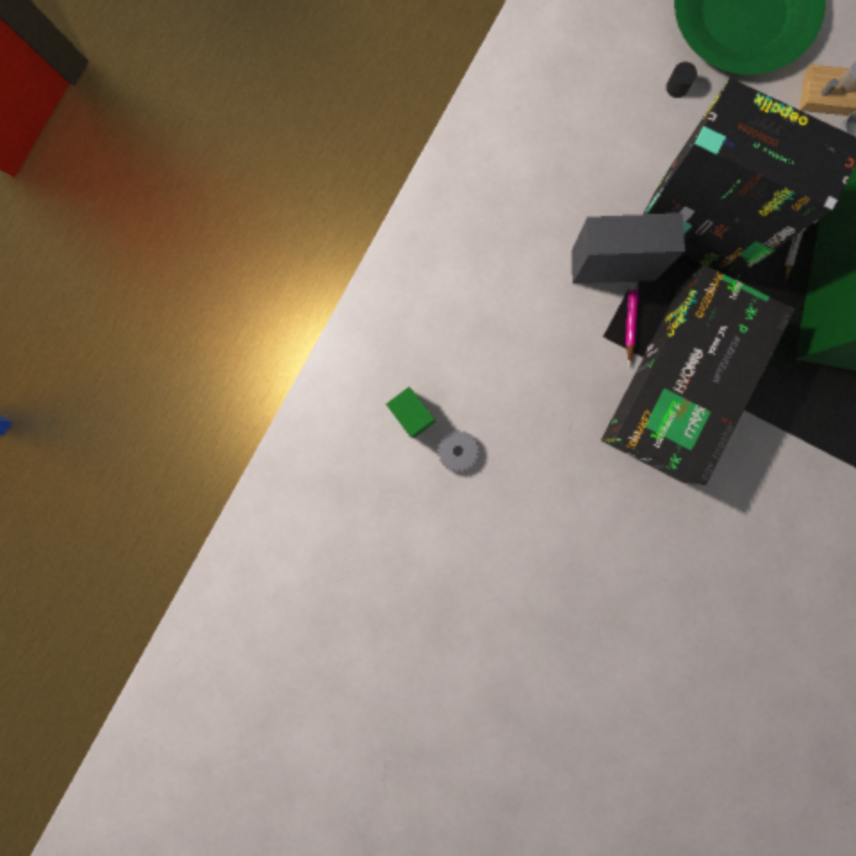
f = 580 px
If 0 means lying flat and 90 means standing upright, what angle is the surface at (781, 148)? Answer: 0°
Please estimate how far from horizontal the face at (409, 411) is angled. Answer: 0°
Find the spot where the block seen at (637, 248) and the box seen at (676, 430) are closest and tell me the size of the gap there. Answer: 2.5 centimeters
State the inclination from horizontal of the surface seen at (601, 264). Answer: 90°
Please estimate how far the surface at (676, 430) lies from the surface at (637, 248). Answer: 16.8 centimeters
